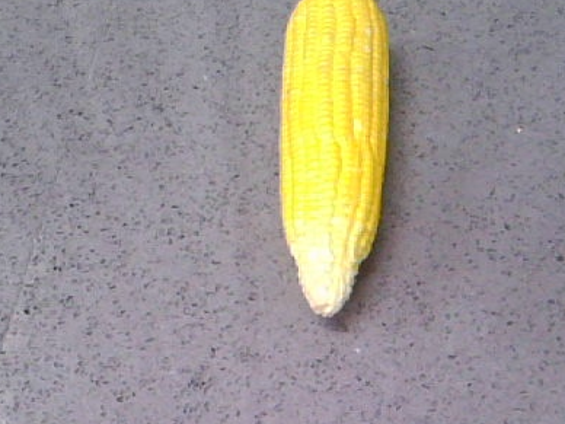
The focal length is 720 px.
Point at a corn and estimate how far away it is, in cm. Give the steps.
Pixel: (335, 72)
Edge pixels: (281, 150), (385, 150)
Span in pixels = 385 - 281 = 104 px
True span ~ 4.5 cm
Depth = focal length * true span / span in pixels = 720 * 4.5 / 104 = 31.2 cm
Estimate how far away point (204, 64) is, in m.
0.397
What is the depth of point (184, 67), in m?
0.396
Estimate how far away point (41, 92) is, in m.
0.387
